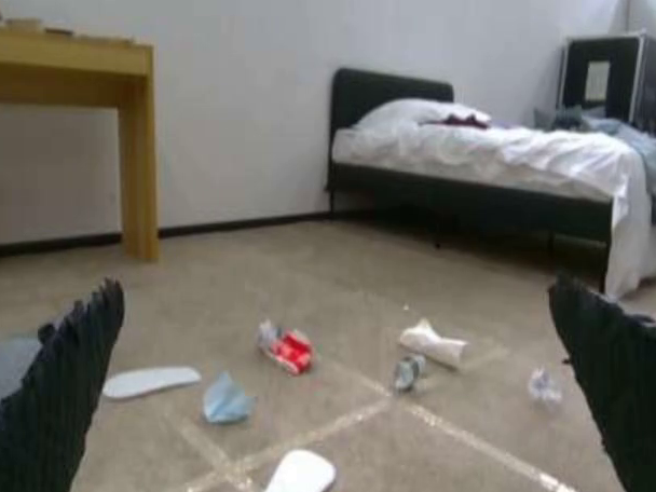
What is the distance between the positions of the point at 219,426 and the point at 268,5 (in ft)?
8.681

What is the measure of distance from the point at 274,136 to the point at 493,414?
250.3cm

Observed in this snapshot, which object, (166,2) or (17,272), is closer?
(17,272)

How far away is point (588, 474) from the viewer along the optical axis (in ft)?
3.895

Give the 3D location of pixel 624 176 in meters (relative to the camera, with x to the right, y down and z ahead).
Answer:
(1.347, -0.233, 2.490)

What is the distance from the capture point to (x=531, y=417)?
141.2 centimetres

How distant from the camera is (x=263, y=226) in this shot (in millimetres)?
3615

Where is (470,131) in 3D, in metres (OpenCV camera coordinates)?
(0.840, -0.503, 3.200)

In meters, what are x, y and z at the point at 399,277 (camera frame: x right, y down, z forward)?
(0.356, 0.122, 2.641)

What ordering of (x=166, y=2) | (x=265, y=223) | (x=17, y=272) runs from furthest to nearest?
(x=265, y=223) > (x=166, y=2) > (x=17, y=272)

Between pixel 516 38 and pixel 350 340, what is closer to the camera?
pixel 350 340

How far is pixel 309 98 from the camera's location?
12.363 ft

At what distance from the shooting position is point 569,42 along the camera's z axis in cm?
609.4

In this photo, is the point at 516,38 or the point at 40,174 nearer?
the point at 40,174

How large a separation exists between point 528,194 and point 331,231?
1303 mm

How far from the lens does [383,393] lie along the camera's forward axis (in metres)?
1.485

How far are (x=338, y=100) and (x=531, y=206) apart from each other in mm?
1579

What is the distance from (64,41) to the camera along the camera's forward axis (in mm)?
2292

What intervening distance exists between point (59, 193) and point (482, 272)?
7.415 ft

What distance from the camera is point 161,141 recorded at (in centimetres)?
305.2

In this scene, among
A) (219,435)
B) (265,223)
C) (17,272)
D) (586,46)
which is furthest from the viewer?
(586,46)

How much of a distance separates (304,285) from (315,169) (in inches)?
61.28

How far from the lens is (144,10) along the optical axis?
9.547ft
